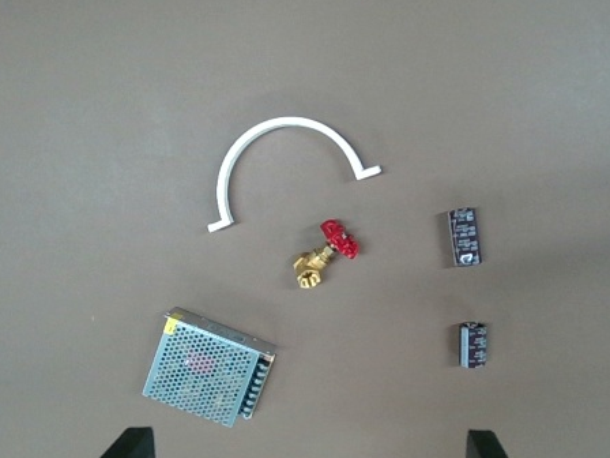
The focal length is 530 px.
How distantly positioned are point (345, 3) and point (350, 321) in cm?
35.1

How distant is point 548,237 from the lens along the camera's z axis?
0.582 m

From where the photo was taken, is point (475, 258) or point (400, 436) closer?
point (475, 258)

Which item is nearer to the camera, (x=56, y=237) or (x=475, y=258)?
(x=475, y=258)

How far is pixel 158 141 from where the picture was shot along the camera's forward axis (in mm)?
612

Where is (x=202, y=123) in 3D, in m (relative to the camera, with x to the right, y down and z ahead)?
(-0.113, -0.117, 0.605)

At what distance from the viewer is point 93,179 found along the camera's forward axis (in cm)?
62.3

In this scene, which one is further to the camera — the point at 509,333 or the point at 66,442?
the point at 66,442

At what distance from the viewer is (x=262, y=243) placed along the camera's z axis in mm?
612

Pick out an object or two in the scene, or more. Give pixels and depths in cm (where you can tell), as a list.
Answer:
- metal mesh power supply box [209,368]
- white half-ring clamp [287,123]
- red handwheel [342,240]: 56.1 cm

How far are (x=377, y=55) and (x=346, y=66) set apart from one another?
0.036 m

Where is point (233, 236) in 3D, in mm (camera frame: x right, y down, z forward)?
(-81, 10, 615)

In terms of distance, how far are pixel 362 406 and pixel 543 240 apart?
288 millimetres

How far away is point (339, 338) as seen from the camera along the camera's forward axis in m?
0.616

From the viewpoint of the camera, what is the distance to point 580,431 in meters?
0.600

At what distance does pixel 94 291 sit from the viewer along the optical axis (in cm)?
63.6

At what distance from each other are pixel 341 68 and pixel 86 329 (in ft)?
1.391

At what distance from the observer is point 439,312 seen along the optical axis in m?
0.602
